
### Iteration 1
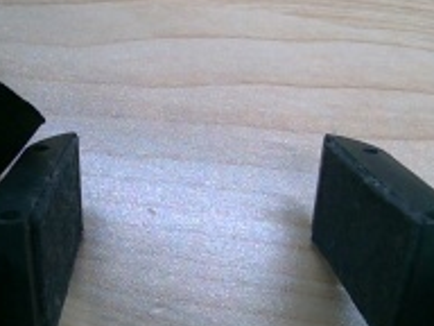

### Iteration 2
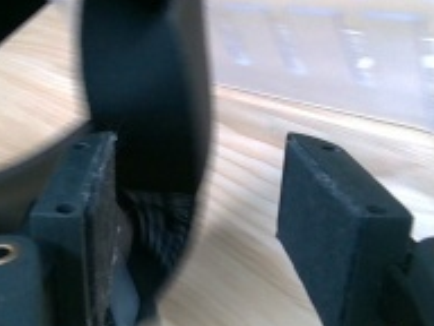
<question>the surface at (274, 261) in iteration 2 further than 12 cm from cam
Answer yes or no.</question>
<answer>Yes.</answer>
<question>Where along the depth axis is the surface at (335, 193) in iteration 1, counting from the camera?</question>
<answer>9.1 cm.</answer>
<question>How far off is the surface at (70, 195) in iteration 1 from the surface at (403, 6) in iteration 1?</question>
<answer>11.6 cm.</answer>
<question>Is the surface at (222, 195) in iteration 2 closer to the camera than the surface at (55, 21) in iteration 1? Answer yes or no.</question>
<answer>No.</answer>
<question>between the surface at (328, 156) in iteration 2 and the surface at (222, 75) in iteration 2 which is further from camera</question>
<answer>The surface at (222, 75) in iteration 2.</answer>
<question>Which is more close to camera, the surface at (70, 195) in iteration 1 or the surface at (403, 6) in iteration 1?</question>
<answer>The surface at (70, 195) in iteration 1.</answer>
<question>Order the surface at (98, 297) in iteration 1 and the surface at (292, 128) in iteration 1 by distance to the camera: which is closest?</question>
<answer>The surface at (98, 297) in iteration 1.</answer>
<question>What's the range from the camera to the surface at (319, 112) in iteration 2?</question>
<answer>27.9 cm.</answer>
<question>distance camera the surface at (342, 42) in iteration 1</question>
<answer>14.2 cm.</answer>
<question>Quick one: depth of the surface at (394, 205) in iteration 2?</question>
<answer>8.0 cm.</answer>
